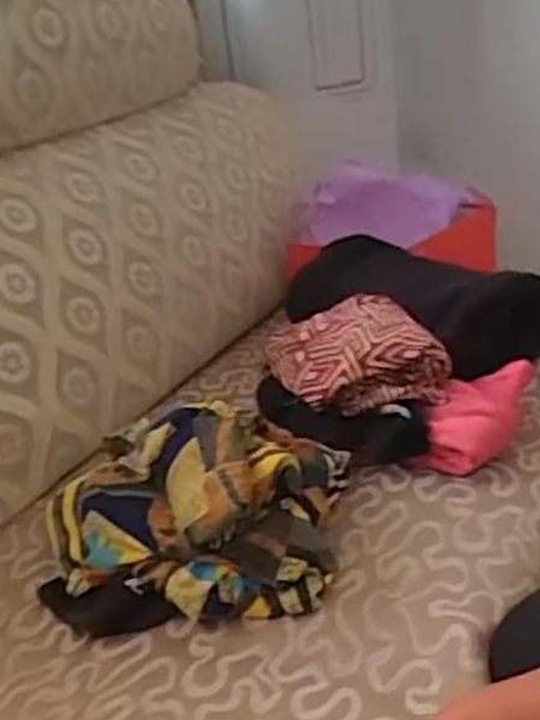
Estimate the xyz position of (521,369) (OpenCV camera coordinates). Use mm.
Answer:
(273, 10, 915)

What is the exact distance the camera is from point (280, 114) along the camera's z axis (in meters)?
1.417

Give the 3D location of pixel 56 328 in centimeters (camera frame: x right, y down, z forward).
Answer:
(-23.9, -3.2, 100.3)

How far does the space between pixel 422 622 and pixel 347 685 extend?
0.277 feet

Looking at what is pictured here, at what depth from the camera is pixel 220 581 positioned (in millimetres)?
740

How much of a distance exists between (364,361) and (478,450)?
151mm

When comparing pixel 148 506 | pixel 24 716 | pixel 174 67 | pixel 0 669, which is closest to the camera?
pixel 24 716

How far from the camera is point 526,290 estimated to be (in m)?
1.007

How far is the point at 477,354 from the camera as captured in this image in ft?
3.352

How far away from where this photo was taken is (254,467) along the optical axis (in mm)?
762

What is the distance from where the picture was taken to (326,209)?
1235 millimetres

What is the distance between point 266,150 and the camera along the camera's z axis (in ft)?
4.565

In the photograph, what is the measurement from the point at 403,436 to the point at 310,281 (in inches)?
10.47

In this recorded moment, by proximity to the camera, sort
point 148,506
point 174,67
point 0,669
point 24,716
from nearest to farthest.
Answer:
point 24,716, point 0,669, point 148,506, point 174,67

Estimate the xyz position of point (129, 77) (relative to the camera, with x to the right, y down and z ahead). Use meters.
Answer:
(-0.183, -0.370, 1.213)

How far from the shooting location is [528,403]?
0.968 meters

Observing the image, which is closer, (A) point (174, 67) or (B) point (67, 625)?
(B) point (67, 625)

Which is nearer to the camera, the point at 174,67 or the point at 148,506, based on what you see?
the point at 148,506

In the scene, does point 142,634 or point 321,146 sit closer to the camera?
point 142,634

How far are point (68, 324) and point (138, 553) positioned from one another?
345 mm

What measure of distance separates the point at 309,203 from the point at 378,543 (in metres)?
0.647

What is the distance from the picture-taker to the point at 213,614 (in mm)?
738

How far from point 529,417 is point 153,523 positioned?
0.433 m
